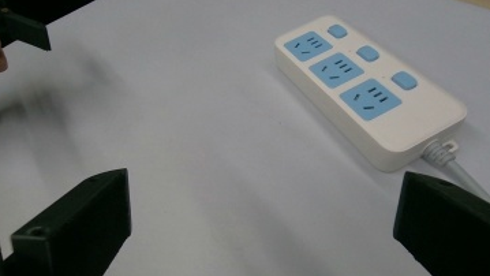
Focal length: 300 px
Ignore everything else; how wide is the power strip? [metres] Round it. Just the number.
0.08
